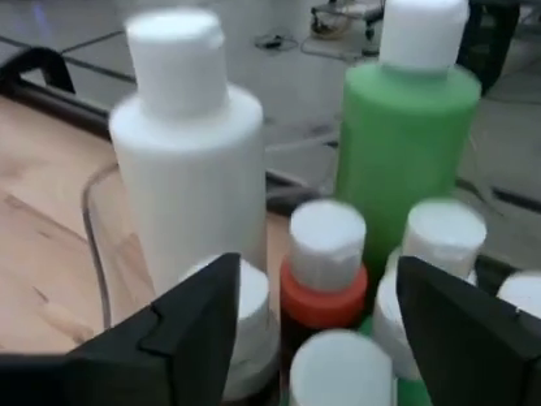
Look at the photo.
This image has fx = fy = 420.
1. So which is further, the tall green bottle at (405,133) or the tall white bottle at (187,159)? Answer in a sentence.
The tall green bottle, it's more distant.
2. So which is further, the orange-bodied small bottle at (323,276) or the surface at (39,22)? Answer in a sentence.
The surface at (39,22), it's more distant.
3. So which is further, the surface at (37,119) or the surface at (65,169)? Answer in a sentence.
The surface at (37,119), it's more distant.
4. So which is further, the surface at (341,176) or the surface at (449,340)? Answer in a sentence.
The surface at (341,176), it's more distant.
